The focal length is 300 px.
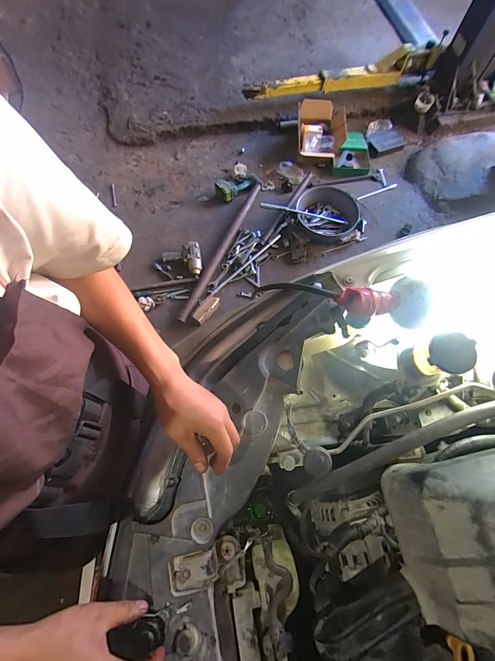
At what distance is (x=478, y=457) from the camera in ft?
1.32

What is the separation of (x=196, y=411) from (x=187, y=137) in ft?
8.28

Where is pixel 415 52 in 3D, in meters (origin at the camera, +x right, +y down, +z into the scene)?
(0.951, -1.570, 1.714)

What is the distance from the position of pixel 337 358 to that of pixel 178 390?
17.14 inches

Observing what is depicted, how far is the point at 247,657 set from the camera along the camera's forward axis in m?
0.42

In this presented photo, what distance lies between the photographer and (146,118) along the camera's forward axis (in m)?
2.33

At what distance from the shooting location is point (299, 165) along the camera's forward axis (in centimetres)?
217.7

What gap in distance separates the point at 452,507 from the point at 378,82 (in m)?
2.37

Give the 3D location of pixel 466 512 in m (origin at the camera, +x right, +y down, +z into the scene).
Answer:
(0.252, 0.210, 0.350)

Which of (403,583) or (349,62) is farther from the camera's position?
(349,62)

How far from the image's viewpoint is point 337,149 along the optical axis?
2049mm

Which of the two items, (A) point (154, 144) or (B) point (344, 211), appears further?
(A) point (154, 144)

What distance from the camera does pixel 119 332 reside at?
0.36m

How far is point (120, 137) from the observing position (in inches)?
89.57

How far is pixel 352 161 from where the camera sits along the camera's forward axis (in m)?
2.00

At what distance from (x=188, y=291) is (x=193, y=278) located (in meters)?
0.08

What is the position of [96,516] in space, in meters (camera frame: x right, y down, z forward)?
(-0.178, 0.219, 0.358)

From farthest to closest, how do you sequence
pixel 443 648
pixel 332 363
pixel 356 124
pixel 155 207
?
pixel 356 124 → pixel 155 207 → pixel 332 363 → pixel 443 648

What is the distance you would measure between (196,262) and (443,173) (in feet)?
4.88

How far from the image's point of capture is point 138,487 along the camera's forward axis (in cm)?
43.9

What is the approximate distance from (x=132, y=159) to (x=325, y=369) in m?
2.22

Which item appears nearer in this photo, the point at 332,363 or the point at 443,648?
the point at 443,648

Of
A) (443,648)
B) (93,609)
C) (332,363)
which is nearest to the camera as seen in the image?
(93,609)
